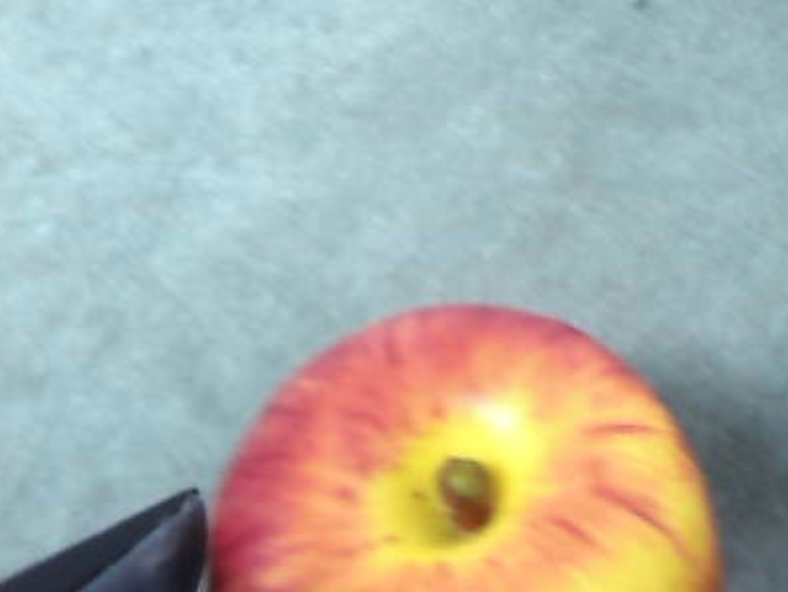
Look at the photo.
Query: How far is the apple at pixel (471, 553) from where the picture was taken?
Result: ~10.2cm
Query: Determine the left-right offset of the apple at pixel (471, 553) from the fingertips.
Result: Left 0.6cm
